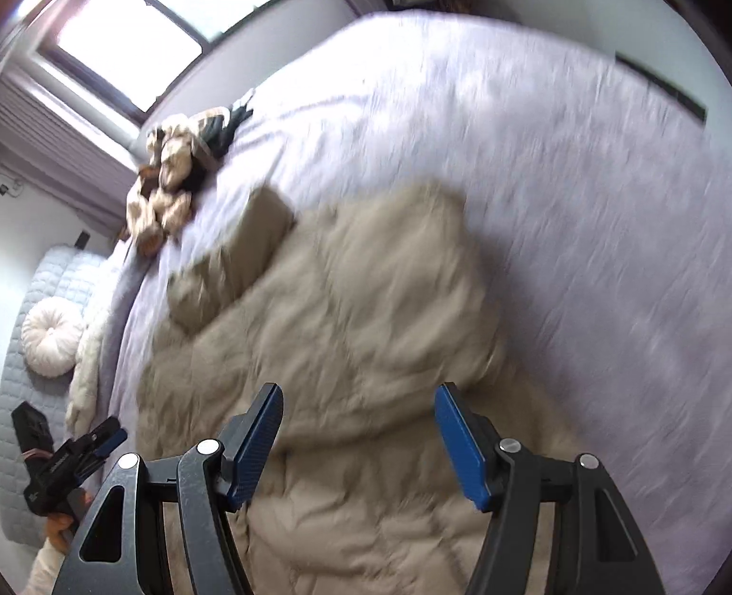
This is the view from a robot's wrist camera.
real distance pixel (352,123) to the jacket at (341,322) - 14.8 inches.
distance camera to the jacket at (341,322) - 7.8 inches.
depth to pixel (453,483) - 5.3 inches.
